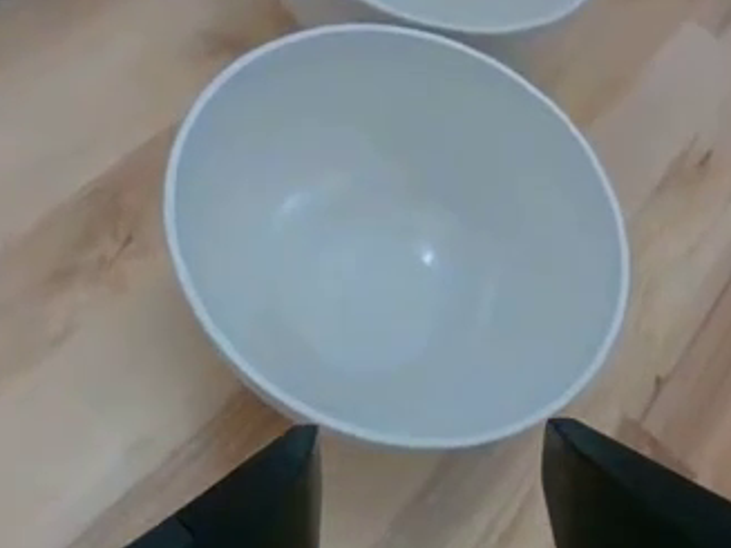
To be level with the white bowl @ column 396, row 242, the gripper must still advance 19.0 cm.
